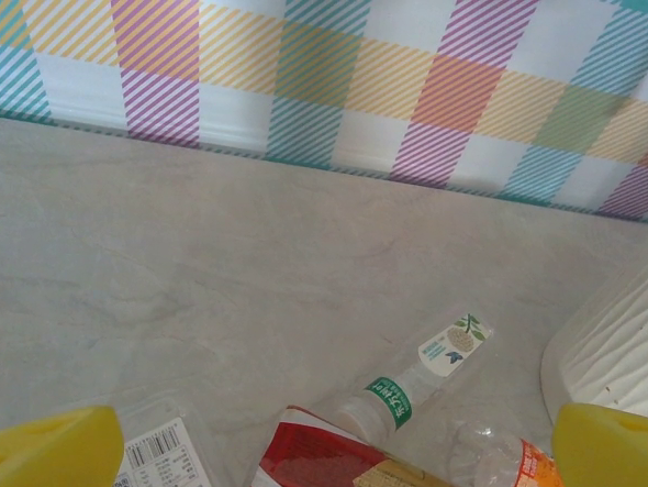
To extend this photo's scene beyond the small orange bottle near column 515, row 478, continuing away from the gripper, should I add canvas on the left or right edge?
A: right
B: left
A
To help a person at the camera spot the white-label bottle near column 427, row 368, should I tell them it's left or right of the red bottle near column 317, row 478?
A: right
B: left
A
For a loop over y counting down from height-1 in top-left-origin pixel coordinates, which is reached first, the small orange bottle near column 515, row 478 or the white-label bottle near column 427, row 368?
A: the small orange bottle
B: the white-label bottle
A
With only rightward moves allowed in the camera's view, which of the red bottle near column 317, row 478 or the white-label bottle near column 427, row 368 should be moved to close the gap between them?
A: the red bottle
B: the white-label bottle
A
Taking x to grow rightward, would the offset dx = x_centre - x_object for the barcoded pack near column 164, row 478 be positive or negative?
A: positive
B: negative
A
